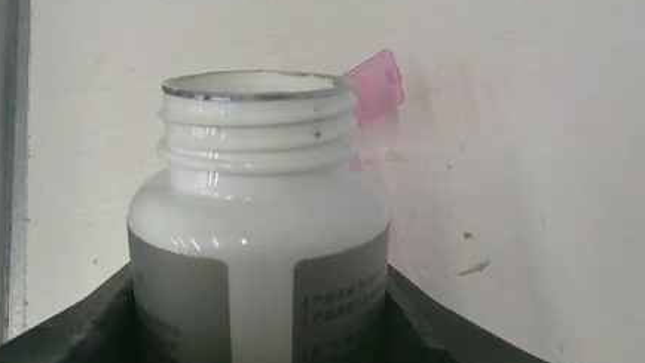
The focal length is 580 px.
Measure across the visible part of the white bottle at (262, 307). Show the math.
True size ≈ 4.5 cm
Opposite edges: (138, 307), (381, 307)
Size in the image = 381 − 138 = 243 px
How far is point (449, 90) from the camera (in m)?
0.298
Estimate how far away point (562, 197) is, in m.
0.277
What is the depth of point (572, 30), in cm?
29.5
